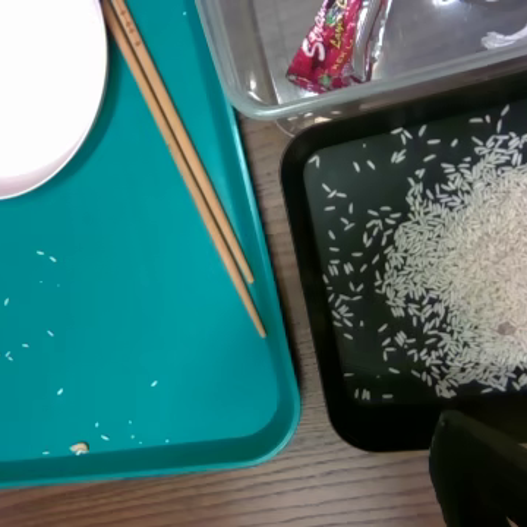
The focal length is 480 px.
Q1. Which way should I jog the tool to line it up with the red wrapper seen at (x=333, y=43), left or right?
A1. Right

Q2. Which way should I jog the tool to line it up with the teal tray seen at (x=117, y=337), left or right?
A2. Left

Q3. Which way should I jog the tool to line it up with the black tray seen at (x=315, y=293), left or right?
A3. Right

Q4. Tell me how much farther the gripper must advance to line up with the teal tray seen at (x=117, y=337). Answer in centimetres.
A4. 21.6 centimetres

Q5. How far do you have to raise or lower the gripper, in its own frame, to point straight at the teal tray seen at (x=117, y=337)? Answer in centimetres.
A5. Down: 12.0 centimetres

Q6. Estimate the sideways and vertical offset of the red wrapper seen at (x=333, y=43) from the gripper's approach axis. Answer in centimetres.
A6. Right: 7.1 centimetres, up: 7.3 centimetres

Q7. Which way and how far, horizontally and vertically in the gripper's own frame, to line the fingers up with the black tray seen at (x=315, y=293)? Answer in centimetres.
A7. Right: 7.0 centimetres, down: 7.1 centimetres

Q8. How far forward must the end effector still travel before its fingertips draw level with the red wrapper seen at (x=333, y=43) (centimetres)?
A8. 21.6 centimetres

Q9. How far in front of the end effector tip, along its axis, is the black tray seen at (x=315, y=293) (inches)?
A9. 7.6 inches

